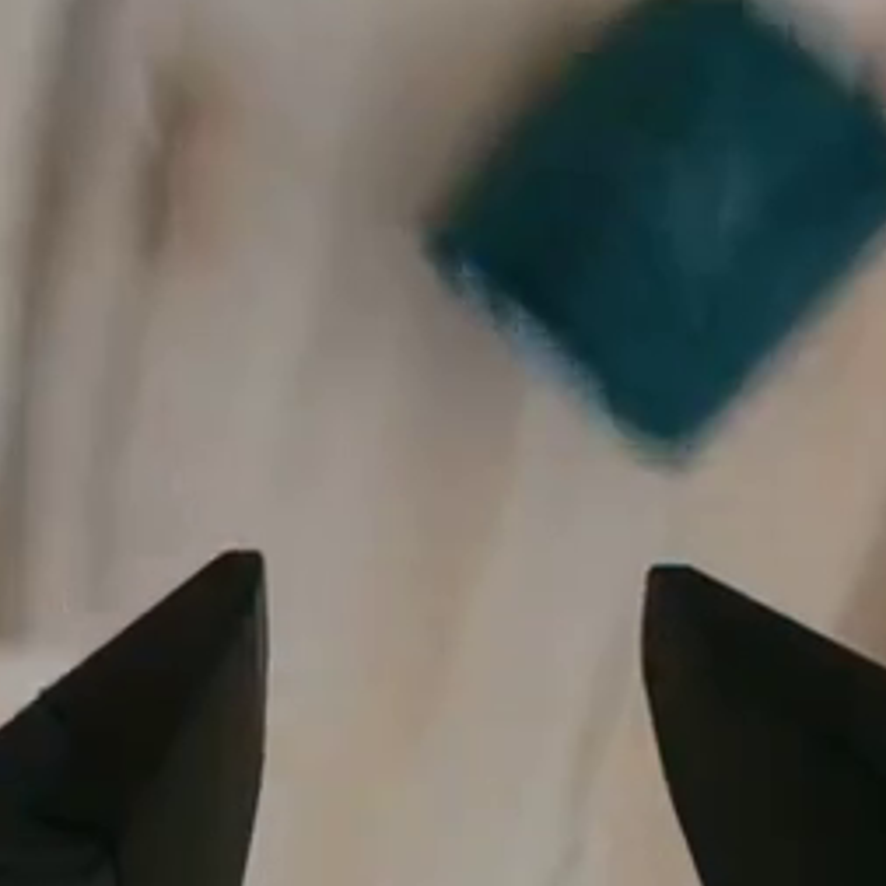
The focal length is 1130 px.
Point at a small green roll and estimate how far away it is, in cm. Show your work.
Position in the image: (684, 215)
Opposite edges: (548, 347), (813, 43)
Span in pixels = √((813 - 548)² + (347 - 43)²) = 403 px
Real span ≈ 6.1 cm
Depth = focal length × real span / span in pixels = 1130 × 6.1 / 403 = 17.1 cm
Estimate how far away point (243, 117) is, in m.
0.166
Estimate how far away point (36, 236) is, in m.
0.164
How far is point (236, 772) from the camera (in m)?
0.090
